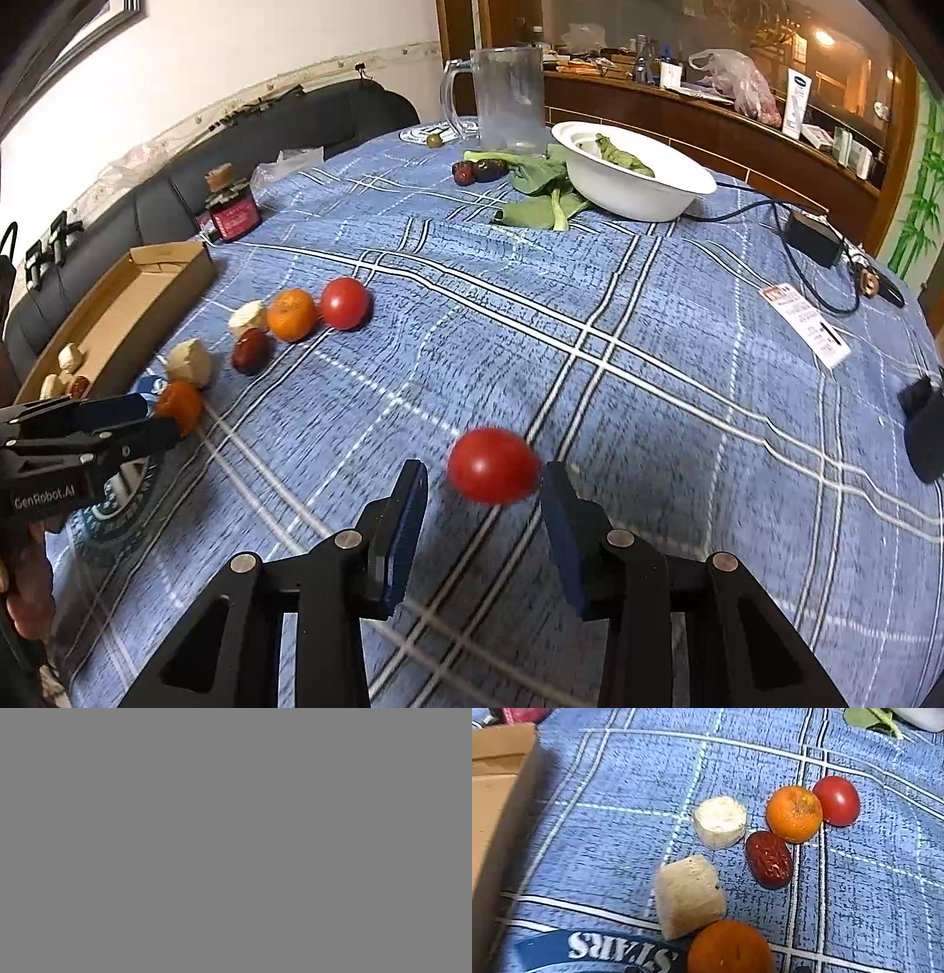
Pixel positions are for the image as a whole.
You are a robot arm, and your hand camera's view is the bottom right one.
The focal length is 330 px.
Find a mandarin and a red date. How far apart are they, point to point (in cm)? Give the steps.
Mandarin: at (730, 961), depth ≈ 12.0 cm
Red date: at (770, 860), depth ≈ 15.8 cm
Difference across the image ≈ 4.6 cm
Depth difference = 15.8 − 12.0 = 3.8 cm
Distance = √(difference across the image² + depth difference²) = √(4.6² + 3.8²) = 6.0 cm
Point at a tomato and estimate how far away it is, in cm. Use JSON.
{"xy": [837, 801], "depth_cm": 18.2}
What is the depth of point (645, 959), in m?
0.14
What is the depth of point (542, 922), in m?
0.14
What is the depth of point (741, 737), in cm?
23.3
